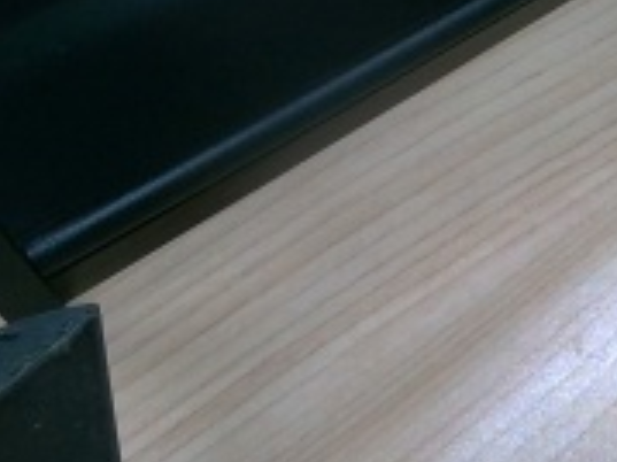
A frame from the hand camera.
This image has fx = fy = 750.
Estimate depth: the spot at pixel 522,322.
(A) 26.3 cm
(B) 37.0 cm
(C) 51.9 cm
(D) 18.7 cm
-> D
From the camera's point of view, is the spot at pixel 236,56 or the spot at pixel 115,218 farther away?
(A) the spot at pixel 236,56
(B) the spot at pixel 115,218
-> A
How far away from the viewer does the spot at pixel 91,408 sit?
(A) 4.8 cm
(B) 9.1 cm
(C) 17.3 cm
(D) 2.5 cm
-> B
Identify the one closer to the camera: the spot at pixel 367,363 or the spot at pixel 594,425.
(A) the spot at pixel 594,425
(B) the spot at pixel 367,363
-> A
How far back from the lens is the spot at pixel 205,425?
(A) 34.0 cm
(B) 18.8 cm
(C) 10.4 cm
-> B
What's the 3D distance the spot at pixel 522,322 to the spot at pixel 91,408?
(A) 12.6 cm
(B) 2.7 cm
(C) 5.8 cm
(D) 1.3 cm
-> A
